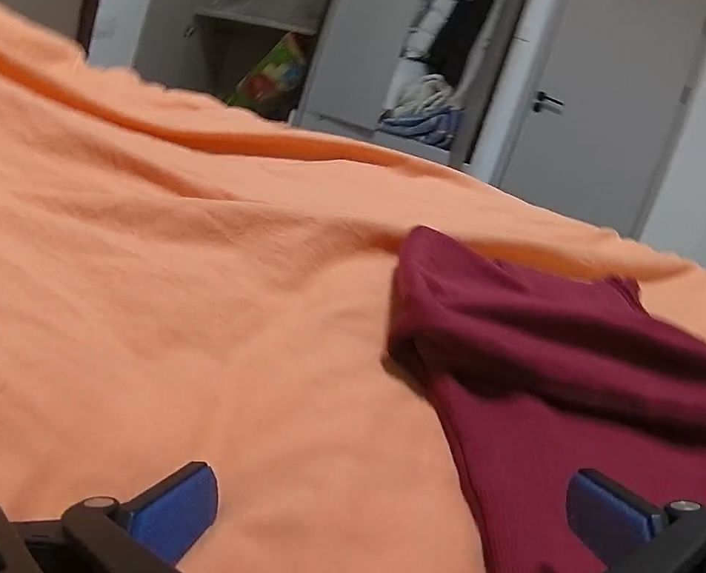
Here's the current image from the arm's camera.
The point at [170, 240] is how far from the camera?
Options: 0.54 meters | 0.29 meters
-> 0.29 meters
ok so the point at [21, 407] and the point at [52, 289], which one is further away from the camera in this shot
Options: the point at [21, 407] | the point at [52, 289]
-> the point at [52, 289]
How far back from the lens is the point at [202, 34]?
Options: 0.84 meters | 1.29 meters | 3.06 meters | 1.99 meters
-> 3.06 meters
Depth-wise, the point at [23, 450] or the point at [262, 189]: which comes first?
Options: the point at [23, 450] | the point at [262, 189]
-> the point at [23, 450]
What's the distance from my viewpoint to the point at [650, 47]?
Options: 11.52 meters | 1.14 meters | 5.32 meters | 2.46 meters
-> 2.46 meters
